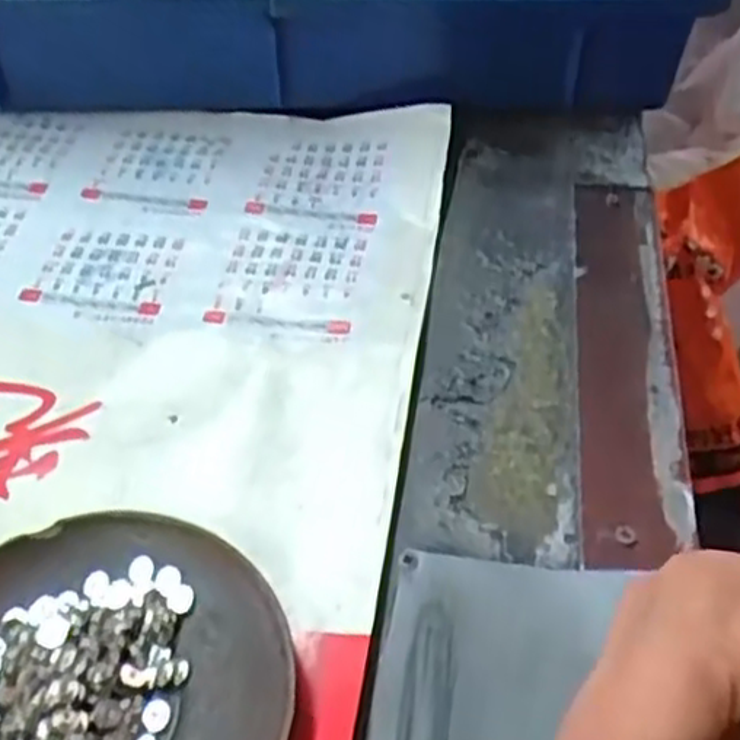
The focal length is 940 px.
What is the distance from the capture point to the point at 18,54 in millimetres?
453

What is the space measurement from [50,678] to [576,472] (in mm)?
184

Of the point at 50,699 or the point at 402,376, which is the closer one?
the point at 50,699

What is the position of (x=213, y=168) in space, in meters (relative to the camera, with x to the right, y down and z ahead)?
(-0.077, -0.099, 0.457)

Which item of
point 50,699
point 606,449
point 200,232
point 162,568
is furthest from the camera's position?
point 200,232

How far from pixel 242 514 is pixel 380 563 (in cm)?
5.3

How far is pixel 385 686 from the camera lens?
0.939 feet

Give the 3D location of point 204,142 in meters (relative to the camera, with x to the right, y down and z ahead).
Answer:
(-0.084, -0.116, 0.473)

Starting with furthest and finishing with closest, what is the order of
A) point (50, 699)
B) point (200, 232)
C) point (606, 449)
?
point (200, 232) → point (606, 449) → point (50, 699)

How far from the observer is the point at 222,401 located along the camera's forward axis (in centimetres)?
36.1

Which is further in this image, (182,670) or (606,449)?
(606,449)

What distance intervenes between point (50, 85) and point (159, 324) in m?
0.172

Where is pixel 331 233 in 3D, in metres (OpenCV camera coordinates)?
(-0.017, -0.062, 0.424)

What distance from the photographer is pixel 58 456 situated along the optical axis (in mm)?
346

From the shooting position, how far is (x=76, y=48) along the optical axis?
0.449m

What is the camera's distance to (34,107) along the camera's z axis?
0.485 m

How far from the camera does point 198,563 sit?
0.993 feet

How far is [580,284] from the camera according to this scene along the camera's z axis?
0.406 meters

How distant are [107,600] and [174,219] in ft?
0.638

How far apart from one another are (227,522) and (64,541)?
0.176 ft

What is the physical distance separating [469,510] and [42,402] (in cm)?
16.6

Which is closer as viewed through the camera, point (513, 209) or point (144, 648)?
point (144, 648)

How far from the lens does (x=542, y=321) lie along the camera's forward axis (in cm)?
38.8
